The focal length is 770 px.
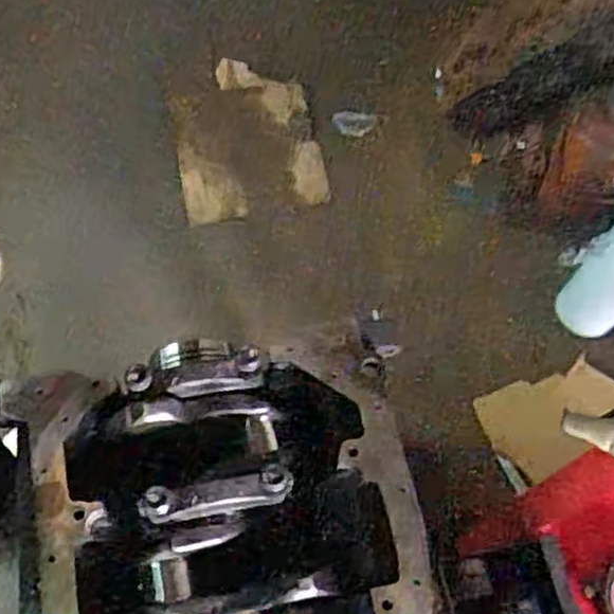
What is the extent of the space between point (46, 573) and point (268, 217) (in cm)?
103.9

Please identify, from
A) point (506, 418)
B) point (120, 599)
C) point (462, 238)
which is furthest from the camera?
point (462, 238)

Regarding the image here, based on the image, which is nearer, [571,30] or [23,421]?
[23,421]

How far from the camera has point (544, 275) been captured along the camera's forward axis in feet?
4.411

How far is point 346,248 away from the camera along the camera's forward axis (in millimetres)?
1522

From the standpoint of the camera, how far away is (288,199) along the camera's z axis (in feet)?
4.962

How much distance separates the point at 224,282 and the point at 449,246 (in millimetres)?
437

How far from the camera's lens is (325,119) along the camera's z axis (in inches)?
60.94

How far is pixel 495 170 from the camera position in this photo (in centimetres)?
143.7

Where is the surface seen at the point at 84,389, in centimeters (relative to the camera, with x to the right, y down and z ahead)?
(-18.0, 6.6, 60.7)

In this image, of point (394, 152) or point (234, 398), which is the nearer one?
point (234, 398)

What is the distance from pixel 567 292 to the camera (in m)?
1.311

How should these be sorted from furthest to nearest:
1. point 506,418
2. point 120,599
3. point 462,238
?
point 462,238 → point 506,418 → point 120,599

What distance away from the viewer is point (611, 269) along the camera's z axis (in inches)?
45.88

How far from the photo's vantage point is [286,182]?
1510 mm

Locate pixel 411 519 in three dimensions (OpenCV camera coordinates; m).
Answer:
(0.077, 0.159, 0.580)

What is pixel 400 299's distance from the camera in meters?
1.479

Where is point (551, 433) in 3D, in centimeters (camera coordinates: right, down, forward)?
(40.1, 21.0, 129.6)

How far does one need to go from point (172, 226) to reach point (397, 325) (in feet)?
1.546

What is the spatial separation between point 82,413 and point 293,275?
3.051 feet

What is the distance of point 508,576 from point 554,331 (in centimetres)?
62.9

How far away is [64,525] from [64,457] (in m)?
0.052

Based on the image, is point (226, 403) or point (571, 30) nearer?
point (226, 403)
